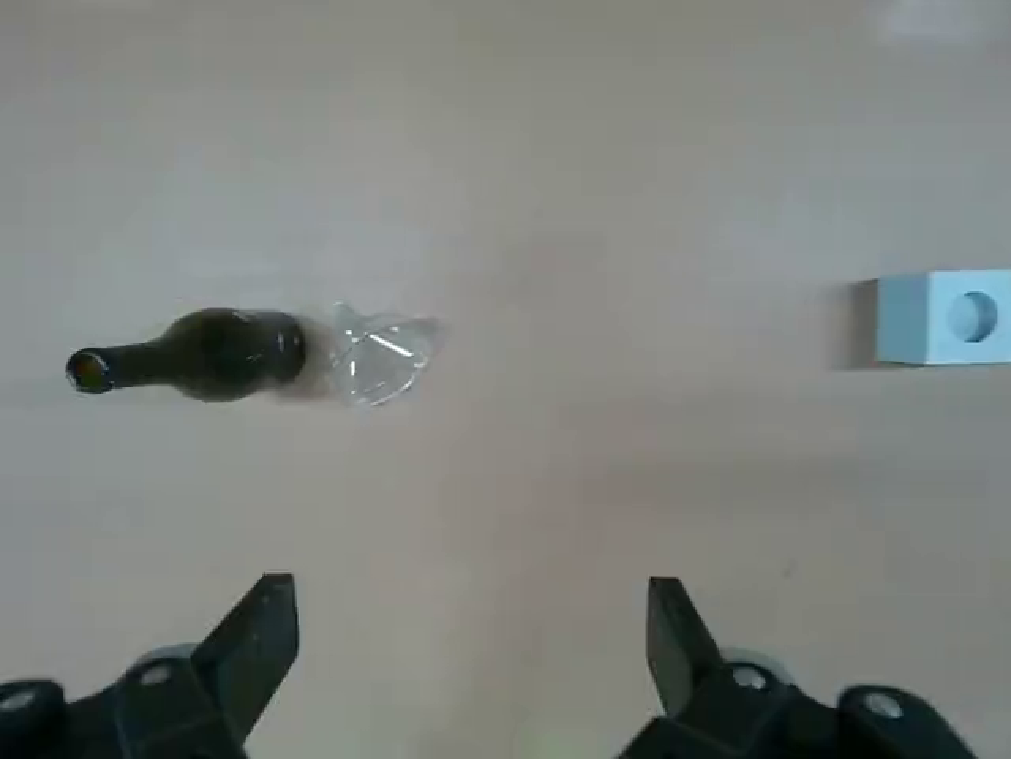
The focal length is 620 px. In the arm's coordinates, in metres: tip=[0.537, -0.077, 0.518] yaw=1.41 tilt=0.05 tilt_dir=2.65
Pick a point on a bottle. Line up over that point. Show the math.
Bottle: at (218, 354)
Where the gripper would land: (500, 398)
Offset right in the image ≈ -0.232 m
Offset up in the image ≈ 0.051 m
Image right, in the arm's axes = (cos(yaw), sin(yaw)) = (cos(1.41), sin(1.41)) = (0.160, 0.987)
Image up, in the arm's axes = (-sin(yaw), cos(yaw)) = (-0.987, 0.160)
Move = offset right × image right + offset up × image up = -0.232 × (0.160, 0.987) + 0.051 × (-0.987, 0.160) = (-0.087, -0.221) m
Goal = tip + move = (0.537, -0.077) + (-0.087, -0.221) = (0.450, -0.298) m
Distance to move = √((-0.087)² + (-0.221)²) = 0.238 m
Lined up to begin with (within 0.02 m)? 0.238 ≥ 0.02, so no
